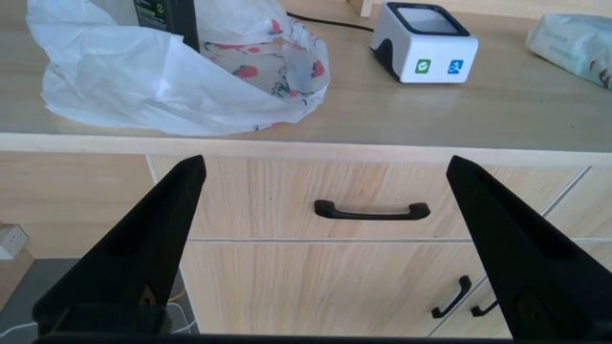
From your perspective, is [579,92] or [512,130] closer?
[512,130]

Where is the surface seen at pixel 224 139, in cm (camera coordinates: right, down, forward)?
(-7.7, -3.4, 28.7)

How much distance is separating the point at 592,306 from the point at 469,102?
1.139 ft

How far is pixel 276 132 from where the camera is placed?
0.30 metres

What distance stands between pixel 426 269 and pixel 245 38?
1.373 feet

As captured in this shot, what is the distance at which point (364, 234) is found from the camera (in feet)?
1.32

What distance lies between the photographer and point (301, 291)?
1.627 feet

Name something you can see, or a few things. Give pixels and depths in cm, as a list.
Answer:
- drawers (368, 210): 37.1 cm

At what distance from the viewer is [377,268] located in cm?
45.8

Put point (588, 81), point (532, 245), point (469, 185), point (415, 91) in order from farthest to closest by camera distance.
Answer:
point (588, 81) → point (415, 91) → point (469, 185) → point (532, 245)

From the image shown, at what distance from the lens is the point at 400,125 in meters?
0.32

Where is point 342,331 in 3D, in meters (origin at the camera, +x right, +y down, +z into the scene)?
(0.068, 0.298, 0.600)

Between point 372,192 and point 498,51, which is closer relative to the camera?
point 372,192

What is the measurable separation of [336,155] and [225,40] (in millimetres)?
228

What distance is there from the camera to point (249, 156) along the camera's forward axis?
302 mm

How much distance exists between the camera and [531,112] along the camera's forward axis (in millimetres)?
365

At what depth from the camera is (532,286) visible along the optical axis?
81 mm

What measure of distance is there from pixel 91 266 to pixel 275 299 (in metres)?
0.47
